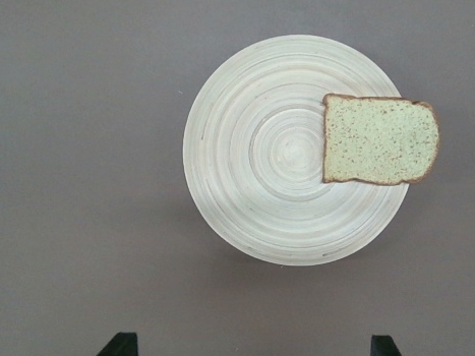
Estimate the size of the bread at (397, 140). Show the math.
Actual size ≈ 13.9 cm
Edge pixels: (324, 137), (438, 143)
Apparent size = √((438 - 324)² + (143 - 137)²) = 114 px
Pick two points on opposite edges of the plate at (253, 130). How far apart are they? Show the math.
Actual size ≈ 29.6 cm
Edge pixels: (283, 37), (303, 265)
Apparent size = √((303 - 283)² + (265 - 37)²) = 229 px
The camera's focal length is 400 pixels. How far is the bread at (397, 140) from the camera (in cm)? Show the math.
Depth = focal length · actual size / apparent size = 400 · 13.9 / 114 = 48.8 cm
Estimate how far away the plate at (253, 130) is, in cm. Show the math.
Depth = focal length · actual size / apparent size = 400 · 29.6 / 229 = 51.7 cm
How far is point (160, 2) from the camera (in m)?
0.503
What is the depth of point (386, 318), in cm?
59.2
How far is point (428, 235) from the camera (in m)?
0.567
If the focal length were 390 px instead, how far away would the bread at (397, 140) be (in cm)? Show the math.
Depth = focal length · actual size / apparent size = 390 · 13.9 / 114 = 47.6 cm
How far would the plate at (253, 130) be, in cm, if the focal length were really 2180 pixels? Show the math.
Depth = focal length · actual size / apparent size = 2180 · 29.6 / 229 = 281.8 cm
